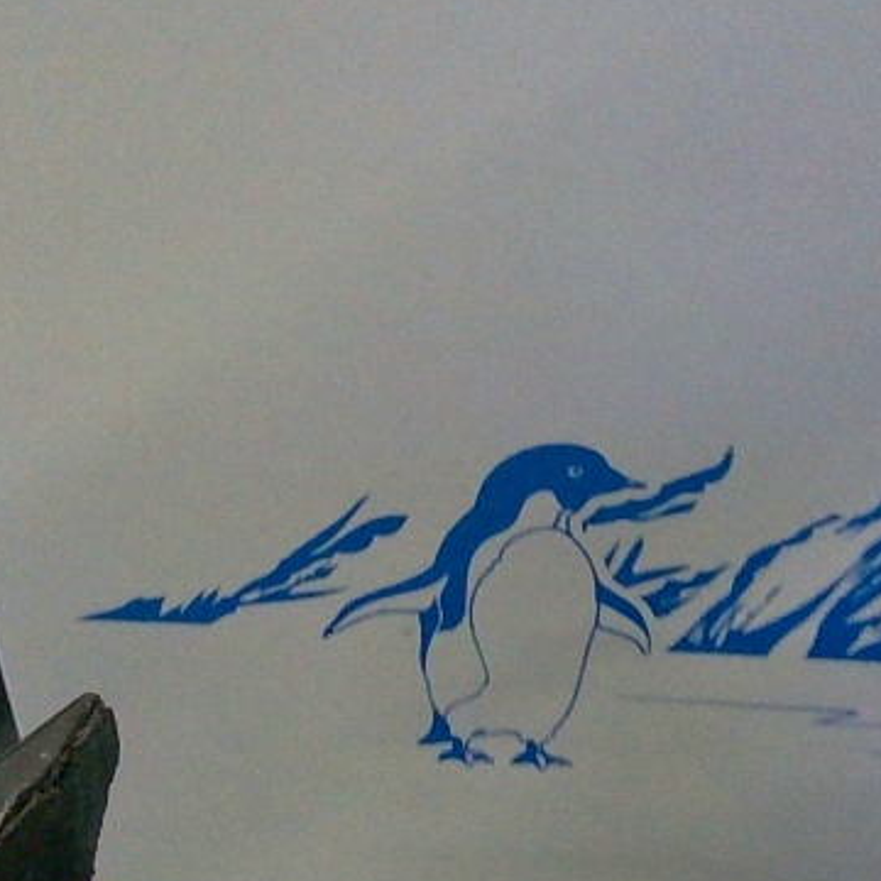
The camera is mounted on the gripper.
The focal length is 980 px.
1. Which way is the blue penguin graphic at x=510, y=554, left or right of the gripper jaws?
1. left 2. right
2. right
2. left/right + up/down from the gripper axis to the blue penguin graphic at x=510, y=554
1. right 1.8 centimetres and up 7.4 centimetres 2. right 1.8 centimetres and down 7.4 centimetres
2. right 1.8 centimetres and down 7.4 centimetres
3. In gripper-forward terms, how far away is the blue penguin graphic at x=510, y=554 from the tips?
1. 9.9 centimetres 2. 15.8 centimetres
2. 15.8 centimetres
